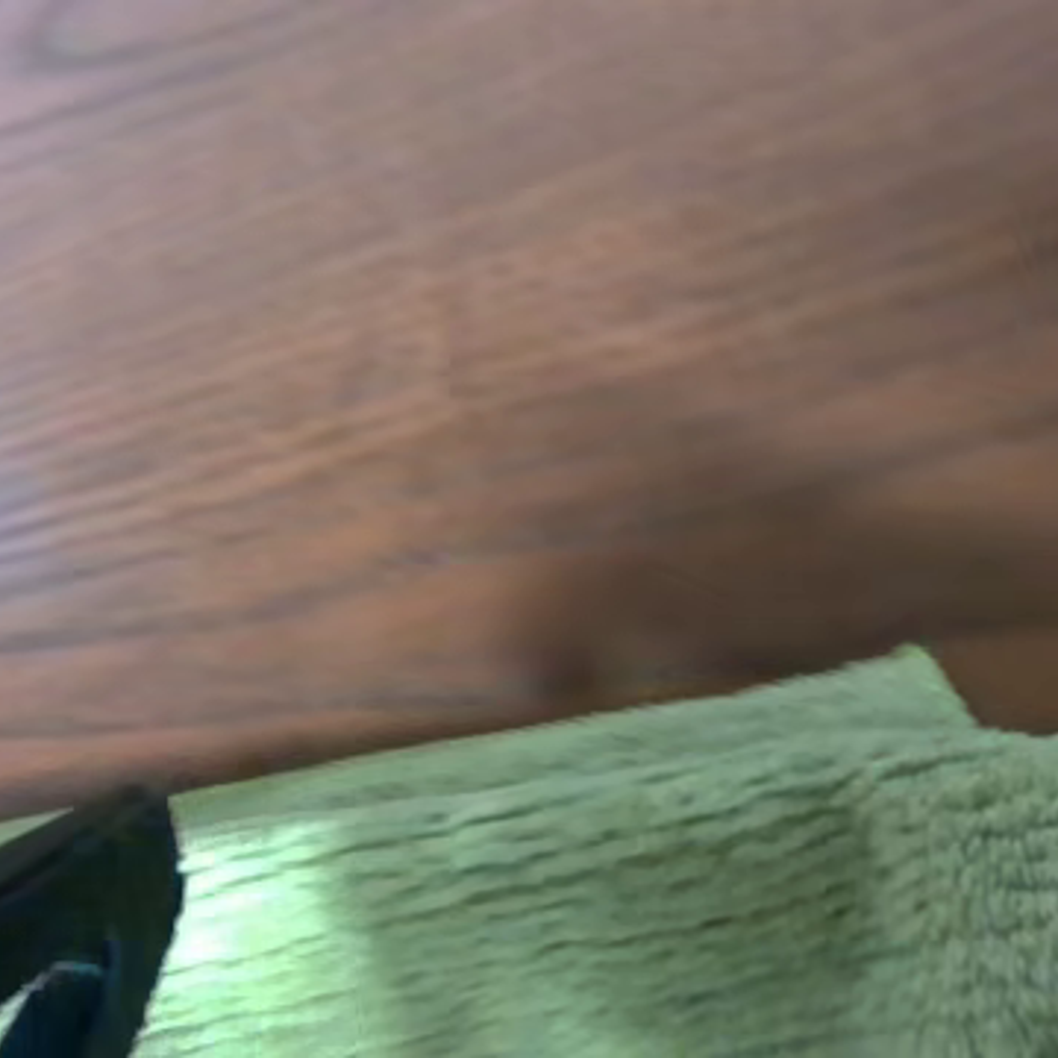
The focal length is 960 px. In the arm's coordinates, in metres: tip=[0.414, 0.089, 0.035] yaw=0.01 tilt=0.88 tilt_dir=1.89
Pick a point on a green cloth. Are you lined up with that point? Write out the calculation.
Green cloth: at (792, 868)
Going straight down, the gripper lands at: (718, 886)
Error right in the image ≈ 0.010 m
Error up in the image ≈ 0.002 m
Image right, in the arm's axes = (cos(yaw), sin(yaw)) = (cos(0.01), sin(0.01)) = (1.000, 0.010)
Image up, in the arm's axes = (-sin(yaw), cos(yaw)) = (-0.010, 1.000)
Move = error right × image right + error up × image up = 0.010 × (1.000, 0.010) + 0.002 × (-0.010, 1.000) = (0.010, 0.002) m
Target = tip + move = (0.414, 0.089) + (0.010, 0.002) = (0.424, 0.091) m
Distance to move = √(0.010² + 0.002²) = 0.010 m
Lined up (within 0.02 m)? 0.010 < 0.02, so yes
